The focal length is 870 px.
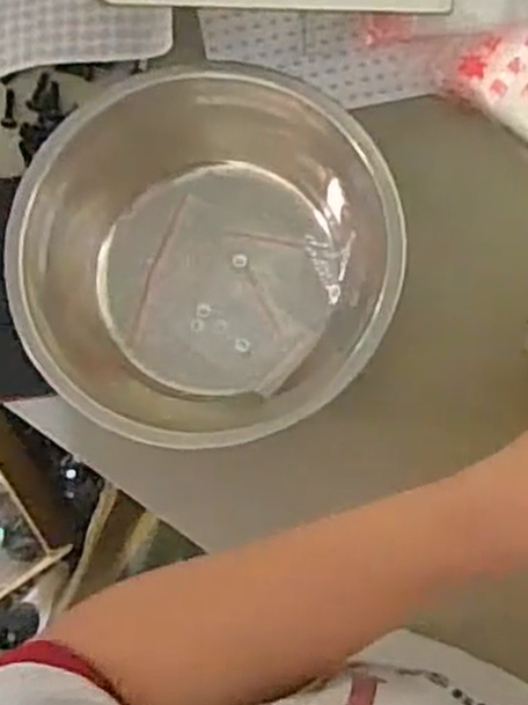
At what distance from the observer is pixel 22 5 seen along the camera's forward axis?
0.691 meters

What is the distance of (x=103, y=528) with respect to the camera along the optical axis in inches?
40.55

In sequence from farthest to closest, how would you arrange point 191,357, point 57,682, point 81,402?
point 191,357, point 81,402, point 57,682

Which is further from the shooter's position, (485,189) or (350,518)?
(485,189)

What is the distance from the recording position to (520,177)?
62.1 cm

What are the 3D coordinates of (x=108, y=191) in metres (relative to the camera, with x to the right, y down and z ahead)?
(-0.105, -0.108, 0.598)

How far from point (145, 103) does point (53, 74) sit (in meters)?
0.133

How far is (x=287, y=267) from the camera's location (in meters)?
0.627

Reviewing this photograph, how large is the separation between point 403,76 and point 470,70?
0.048m

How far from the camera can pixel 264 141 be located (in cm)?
59.5

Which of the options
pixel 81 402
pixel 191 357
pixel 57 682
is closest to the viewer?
pixel 57 682

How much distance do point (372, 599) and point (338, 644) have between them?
2.4cm

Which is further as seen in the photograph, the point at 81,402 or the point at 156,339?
the point at 156,339

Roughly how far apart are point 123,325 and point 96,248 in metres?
0.059

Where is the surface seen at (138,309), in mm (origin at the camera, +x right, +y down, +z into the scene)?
(-91, -31, 633)

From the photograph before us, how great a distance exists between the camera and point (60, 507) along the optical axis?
1009 mm

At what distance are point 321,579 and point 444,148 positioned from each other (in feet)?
1.268

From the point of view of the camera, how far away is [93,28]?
68.1cm

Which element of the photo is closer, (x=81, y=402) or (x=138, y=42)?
(x=81, y=402)

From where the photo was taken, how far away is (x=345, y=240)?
0.613 m

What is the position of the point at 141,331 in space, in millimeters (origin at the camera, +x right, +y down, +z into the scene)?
(-88, -15, 629)

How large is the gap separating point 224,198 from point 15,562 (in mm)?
571

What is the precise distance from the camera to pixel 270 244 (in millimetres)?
634
